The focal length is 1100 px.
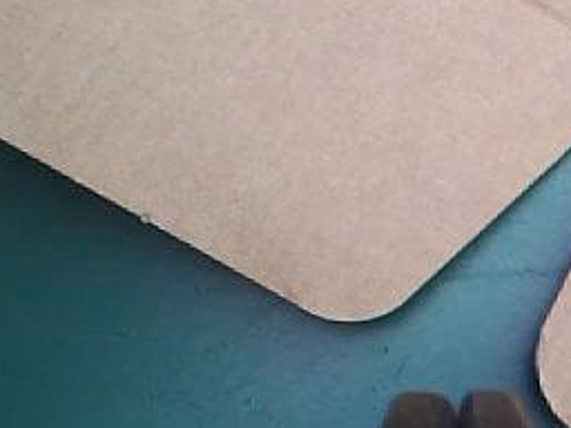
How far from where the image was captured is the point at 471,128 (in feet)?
0.863

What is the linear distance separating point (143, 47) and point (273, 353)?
8.1cm

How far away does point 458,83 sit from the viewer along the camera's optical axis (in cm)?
26.4

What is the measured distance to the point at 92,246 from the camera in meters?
0.286

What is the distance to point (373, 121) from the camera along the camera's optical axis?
10.47 inches

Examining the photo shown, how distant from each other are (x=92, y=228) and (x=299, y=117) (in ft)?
0.199

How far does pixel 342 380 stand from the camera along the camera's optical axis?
0.896 ft

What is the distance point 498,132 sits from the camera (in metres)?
0.262

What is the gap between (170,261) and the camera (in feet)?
0.927

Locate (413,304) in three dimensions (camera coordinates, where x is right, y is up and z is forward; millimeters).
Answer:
(32, -22, 272)

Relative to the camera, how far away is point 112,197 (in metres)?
0.273

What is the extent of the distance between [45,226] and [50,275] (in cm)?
1.2

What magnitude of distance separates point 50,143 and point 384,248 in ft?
0.275

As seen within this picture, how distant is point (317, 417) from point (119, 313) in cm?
5.6

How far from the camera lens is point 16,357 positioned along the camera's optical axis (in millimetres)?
284

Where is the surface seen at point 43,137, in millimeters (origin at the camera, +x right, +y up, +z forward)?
(-57, 19, 275)

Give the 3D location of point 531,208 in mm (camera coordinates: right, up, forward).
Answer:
(61, 1, 270)

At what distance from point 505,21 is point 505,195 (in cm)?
4.3
